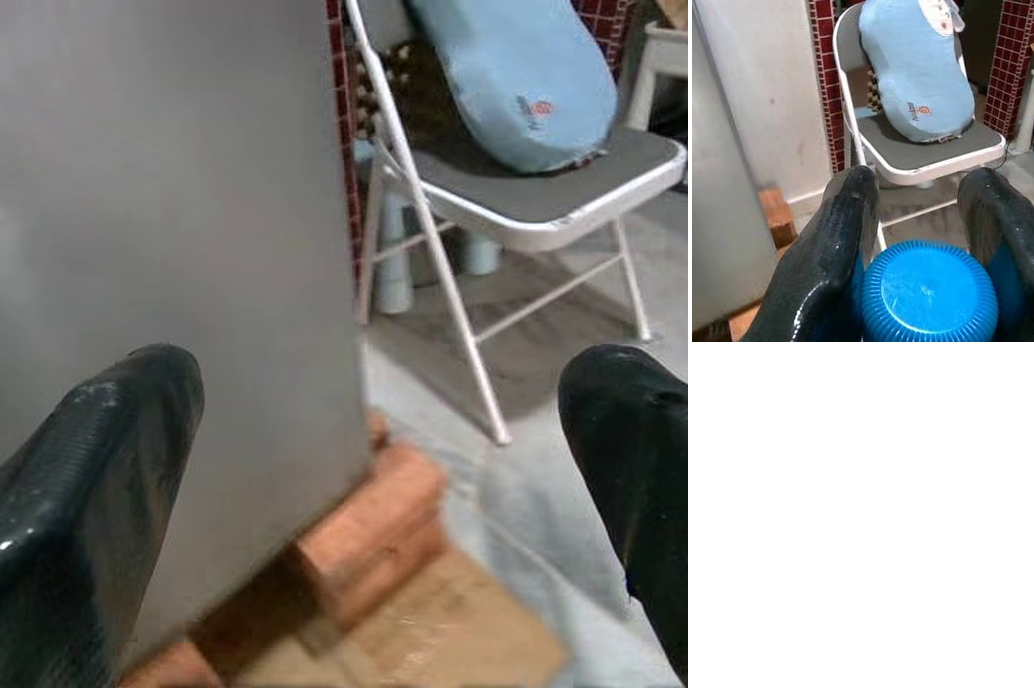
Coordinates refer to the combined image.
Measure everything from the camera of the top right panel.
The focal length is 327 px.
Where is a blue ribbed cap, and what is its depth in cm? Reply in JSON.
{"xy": [927, 299], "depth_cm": 6.3}
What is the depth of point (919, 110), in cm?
91.5
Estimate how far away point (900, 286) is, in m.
0.064
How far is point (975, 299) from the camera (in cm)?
6.3
